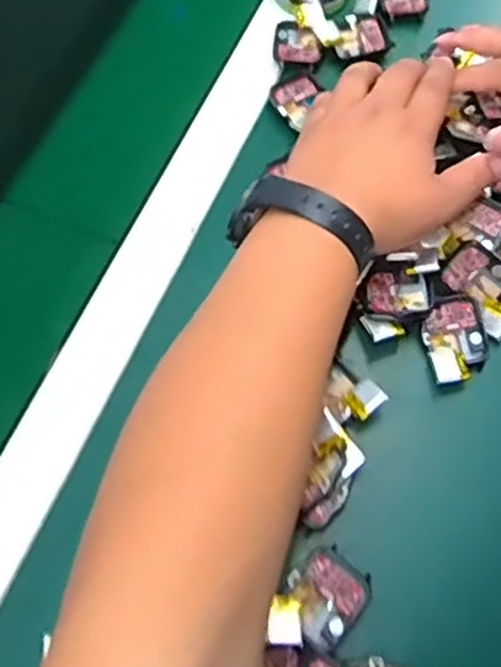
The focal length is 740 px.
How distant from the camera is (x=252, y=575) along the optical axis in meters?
0.298

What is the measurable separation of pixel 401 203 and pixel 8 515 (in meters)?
0.327

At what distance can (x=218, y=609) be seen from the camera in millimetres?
280

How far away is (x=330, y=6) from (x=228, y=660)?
46.4 centimetres

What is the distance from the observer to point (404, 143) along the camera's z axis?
426 mm

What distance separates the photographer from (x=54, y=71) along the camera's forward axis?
2.486 feet

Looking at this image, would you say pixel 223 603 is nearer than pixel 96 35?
Yes

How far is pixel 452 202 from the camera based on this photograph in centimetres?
42.2

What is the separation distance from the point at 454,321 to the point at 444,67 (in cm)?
16.8

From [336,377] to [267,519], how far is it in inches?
6.10

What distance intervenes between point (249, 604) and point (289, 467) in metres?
0.059

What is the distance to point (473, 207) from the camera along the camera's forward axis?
1.526 feet

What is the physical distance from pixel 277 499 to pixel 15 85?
596 millimetres

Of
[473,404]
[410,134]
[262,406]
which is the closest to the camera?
[262,406]

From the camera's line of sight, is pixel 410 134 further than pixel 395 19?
No

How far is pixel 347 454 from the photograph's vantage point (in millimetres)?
420

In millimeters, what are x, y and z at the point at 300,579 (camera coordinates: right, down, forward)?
(27, 129, 406)

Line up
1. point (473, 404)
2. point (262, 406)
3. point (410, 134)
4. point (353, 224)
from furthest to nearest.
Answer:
1. point (473, 404)
2. point (410, 134)
3. point (353, 224)
4. point (262, 406)

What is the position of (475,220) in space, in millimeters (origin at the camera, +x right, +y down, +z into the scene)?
(145, -72, 464)

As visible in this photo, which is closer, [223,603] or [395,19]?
[223,603]

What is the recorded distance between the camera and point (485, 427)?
484 mm

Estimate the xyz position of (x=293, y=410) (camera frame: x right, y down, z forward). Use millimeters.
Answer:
(20, 34, 338)

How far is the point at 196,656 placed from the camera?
265 millimetres
